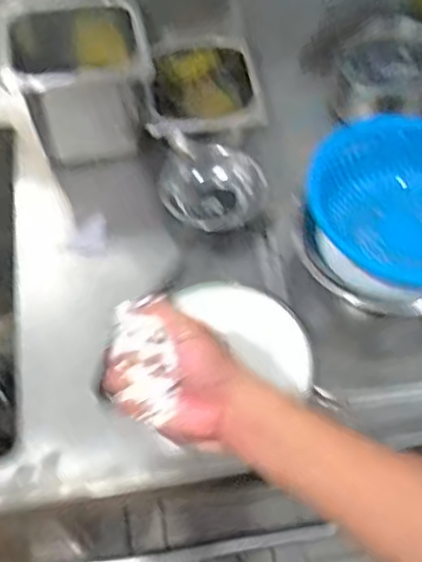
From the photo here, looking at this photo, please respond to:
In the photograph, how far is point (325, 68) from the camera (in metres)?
0.95

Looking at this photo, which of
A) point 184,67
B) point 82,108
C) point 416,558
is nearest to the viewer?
point 416,558

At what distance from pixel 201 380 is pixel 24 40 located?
57.3cm

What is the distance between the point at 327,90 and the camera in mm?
961

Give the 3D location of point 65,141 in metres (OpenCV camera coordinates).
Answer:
(-0.188, -0.179, 0.901)

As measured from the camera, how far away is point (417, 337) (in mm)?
812

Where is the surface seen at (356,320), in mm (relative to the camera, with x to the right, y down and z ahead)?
(184, 51, 837)

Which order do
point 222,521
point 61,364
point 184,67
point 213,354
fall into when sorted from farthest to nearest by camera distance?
point 222,521 → point 184,67 → point 61,364 → point 213,354

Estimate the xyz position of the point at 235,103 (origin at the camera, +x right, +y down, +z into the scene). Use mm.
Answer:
(35, -246, 962)

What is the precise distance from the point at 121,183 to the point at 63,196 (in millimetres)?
79

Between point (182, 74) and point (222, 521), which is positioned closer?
point (182, 74)

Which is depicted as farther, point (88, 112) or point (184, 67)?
point (184, 67)

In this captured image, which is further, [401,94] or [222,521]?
[222,521]

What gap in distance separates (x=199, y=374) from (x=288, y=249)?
349 millimetres

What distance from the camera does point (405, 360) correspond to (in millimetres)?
825

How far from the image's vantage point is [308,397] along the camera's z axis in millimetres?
723

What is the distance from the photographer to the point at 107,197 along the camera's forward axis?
2.984 feet

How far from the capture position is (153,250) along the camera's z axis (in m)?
0.88

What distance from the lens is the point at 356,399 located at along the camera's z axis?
0.77 meters

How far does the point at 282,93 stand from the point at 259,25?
0.316ft

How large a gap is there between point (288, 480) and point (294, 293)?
0.38 metres

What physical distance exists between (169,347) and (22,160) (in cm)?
51.3

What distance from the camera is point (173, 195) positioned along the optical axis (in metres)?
0.87
